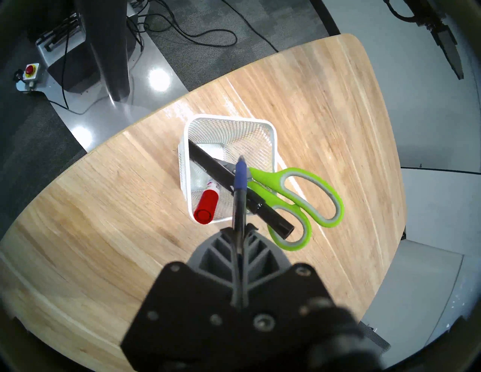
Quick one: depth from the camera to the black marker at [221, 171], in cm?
19 centimeters.
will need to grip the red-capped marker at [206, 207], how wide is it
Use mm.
16 millimeters.
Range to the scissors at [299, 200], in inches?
7 inches.
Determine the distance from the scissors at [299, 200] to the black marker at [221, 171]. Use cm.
8 centimeters.
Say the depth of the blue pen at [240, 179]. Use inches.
6 inches.
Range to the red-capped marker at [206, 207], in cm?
16 centimeters.
